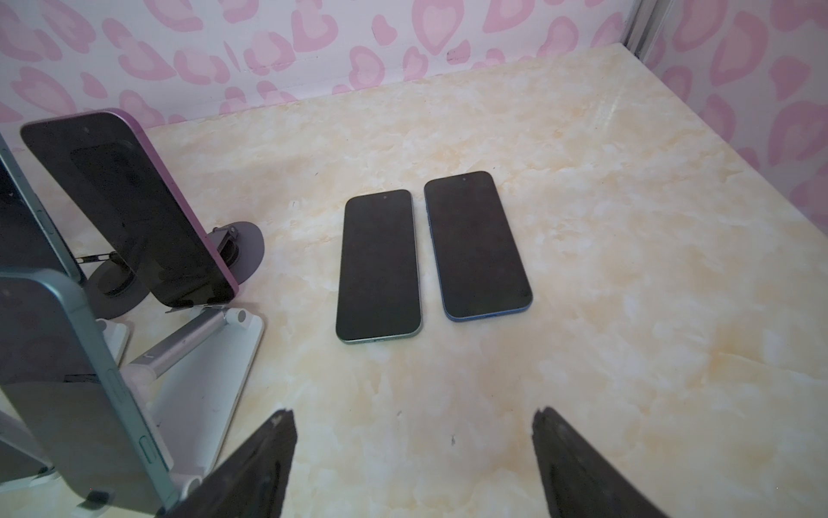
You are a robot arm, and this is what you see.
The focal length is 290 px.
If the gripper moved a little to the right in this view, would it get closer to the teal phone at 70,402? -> no
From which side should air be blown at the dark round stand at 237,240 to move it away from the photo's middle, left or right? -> right
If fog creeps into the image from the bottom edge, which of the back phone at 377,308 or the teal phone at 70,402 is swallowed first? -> the teal phone
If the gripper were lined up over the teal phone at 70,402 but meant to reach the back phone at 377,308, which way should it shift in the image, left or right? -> right
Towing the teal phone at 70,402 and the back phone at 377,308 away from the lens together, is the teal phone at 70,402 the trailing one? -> yes
